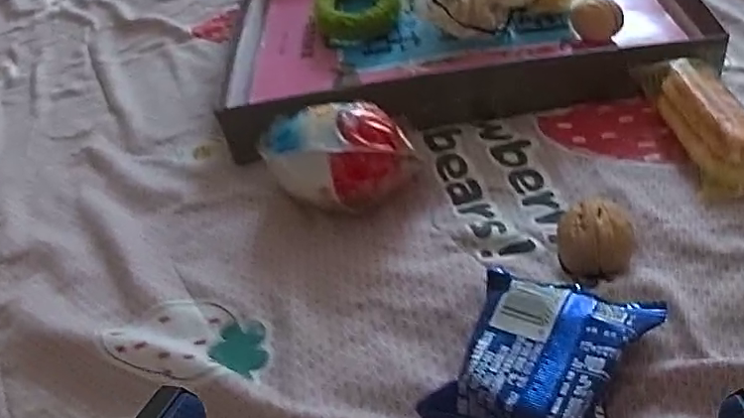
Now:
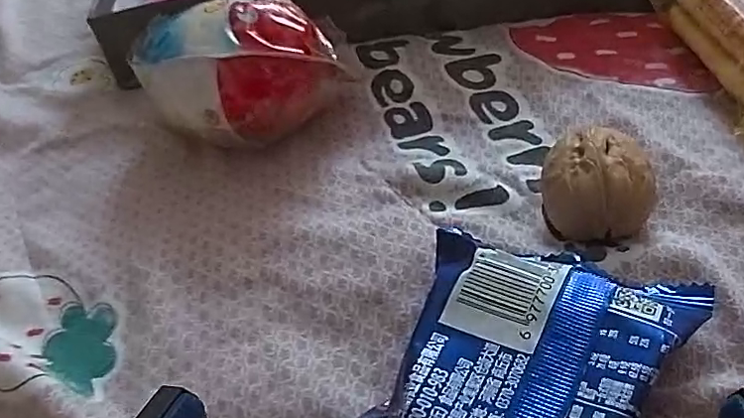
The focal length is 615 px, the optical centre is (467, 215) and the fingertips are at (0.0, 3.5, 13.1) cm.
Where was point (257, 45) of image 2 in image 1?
[359, 144]
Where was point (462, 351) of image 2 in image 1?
[503, 341]
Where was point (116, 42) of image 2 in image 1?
[242, 133]
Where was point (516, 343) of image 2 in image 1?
[535, 336]
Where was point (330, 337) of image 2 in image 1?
[417, 339]
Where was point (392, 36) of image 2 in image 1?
[449, 124]
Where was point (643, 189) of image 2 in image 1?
[624, 240]
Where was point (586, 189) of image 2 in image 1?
[584, 242]
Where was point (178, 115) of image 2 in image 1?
[297, 189]
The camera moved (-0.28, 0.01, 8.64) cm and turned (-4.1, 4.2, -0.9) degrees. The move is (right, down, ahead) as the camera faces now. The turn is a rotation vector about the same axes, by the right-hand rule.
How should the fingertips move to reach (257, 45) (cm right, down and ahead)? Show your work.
Match in image 1: (359, 144)
Lens distortion: too large to triangulate
Depth by eye ≈ 17.6 cm
Right of the camera ≈ -6.5 cm
Down from the camera ≈ -5.2 cm
From the fingertips = (right, down, depth) - fingertips = (-6.5, -5.2, 17.6) - (0.0, 3.5, 13.1) = (-6.5, -8.7, 4.5) cm
Between the fingers? no
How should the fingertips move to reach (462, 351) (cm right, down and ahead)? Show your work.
Match in image 1: (503, 341)
Lens distortion: small
Corrected for the turn = (503, 341) rotated by (4.1, -4.2, 0.9) degrees = (456, 296)
Shift in y = 296 - 351 = -55 px
Pixels from centre = 296 - 215 = 81 px
Depth = (focal length · move down - pixels from centre · move ahead) / shift = (615 · 0.01 - 81 · 8.64) / (-55) = (6.15 - 699.84) / (-55) = -693.69 / (-55) = 12.6 cm
Right of the camera = (x - centre x) · depth / focal length = (462 - 467) · 12.6 / 615 = -0.1 cm
Down from the camera = (y - centre y) · depth / focal length = (351 - 215) · 12.6 / 615 = 2.8 cm
From the fingertips = (right, down, depth) - fingertips = (-0.1, 2.8, 12.6) - (0.0, 3.5, 13.1) = (-0.1, -0.7, -0.5) cm
Between the fingers? yes
